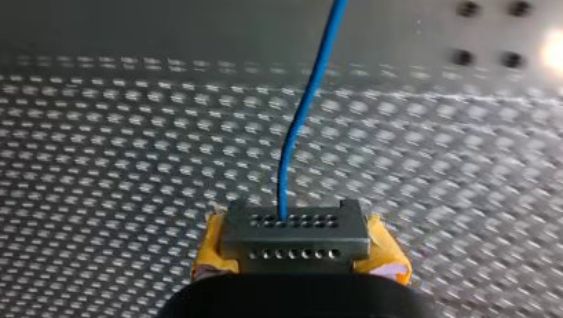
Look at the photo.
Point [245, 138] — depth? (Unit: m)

0.329 metres.

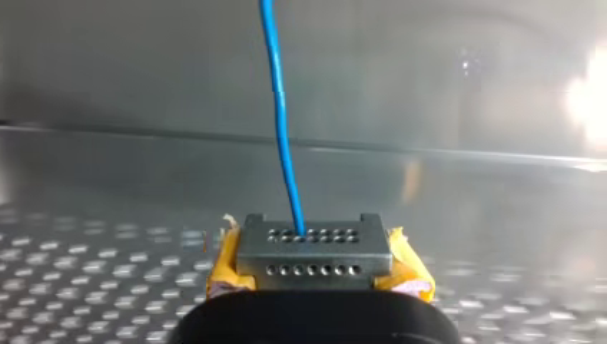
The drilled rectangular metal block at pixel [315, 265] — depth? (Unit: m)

0.111 metres.

